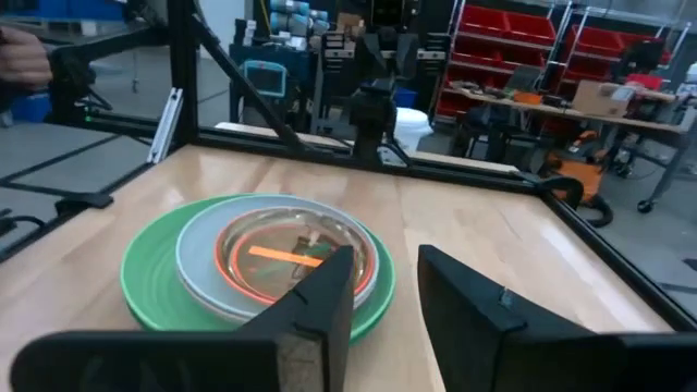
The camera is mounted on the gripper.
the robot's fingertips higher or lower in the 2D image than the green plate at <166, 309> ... higher
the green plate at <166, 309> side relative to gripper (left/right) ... left
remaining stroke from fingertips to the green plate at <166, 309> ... 12.5 cm
